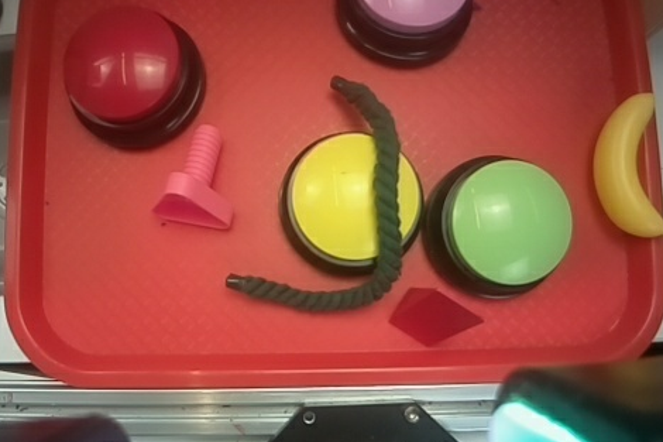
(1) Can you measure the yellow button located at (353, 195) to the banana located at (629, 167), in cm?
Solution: 18.4 cm
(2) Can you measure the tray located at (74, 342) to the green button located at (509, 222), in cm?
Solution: 27.1 cm
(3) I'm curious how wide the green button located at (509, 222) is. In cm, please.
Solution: 7.3 cm
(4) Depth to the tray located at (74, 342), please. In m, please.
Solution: 0.285 m
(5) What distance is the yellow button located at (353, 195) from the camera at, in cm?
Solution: 25.4 cm
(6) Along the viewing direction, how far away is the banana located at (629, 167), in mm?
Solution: 286 mm
